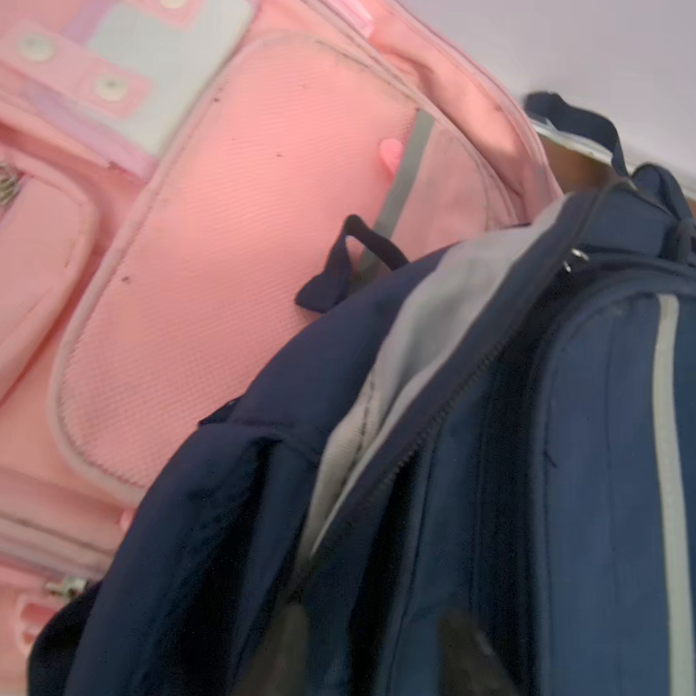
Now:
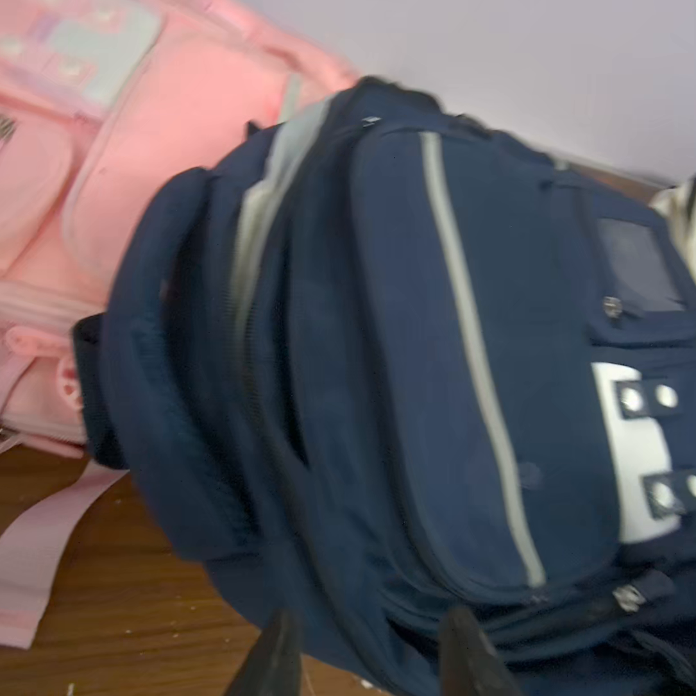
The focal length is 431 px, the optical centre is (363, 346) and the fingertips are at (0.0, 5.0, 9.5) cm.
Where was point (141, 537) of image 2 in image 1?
out of view
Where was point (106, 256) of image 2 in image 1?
[104, 444]
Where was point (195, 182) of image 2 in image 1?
[239, 440]
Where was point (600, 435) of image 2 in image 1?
out of view
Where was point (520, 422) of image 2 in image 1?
out of view
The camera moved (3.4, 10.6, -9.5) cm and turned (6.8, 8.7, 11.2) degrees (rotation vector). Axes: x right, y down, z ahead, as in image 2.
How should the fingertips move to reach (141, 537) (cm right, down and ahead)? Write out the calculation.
Same point in image 1: out of view, so can't triangulate
Estimated depth ~ 21.8 cm
Right of the camera ~ -11.2 cm
Down from the camera ~ 9.1 cm
Offset = (right, down, depth) - fingertips = (-11.2, 9.1, 21.8) - (0.0, 5.0, 9.5) = (-11.2, 4.1, 12.3) cm
Between the fingers? no
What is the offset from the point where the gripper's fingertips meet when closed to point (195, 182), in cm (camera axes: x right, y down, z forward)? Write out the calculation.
Same point in image 1: (239, 440)
Lens distortion: small
With the camera's turn undone = (239, 440) rotated by (-6.8, -8.7, -11.2) degrees = (187, 534)
Shift in y = 534 - 182 = 352 px
Pixels from centre = 534 - 346 = 188 px
Depth = (focal length * move down - pixels from centre * move ahead) / shift = (431 * 10.6 - 188 * (-9.5)) / 352 = (4568.6 - (-1786)) / 352 = 6354.6 / 352 = 18.1 cm
Right of the camera ~ -7.1 cm
Down from the camera ~ -6.5 cm
Offset = (right, down, depth) - fingertips = (-7.1, -6.5, 18.1) - (0.0, 5.0, 9.5) = (-7.1, -11.5, 8.6) cm
Between the fingers? no
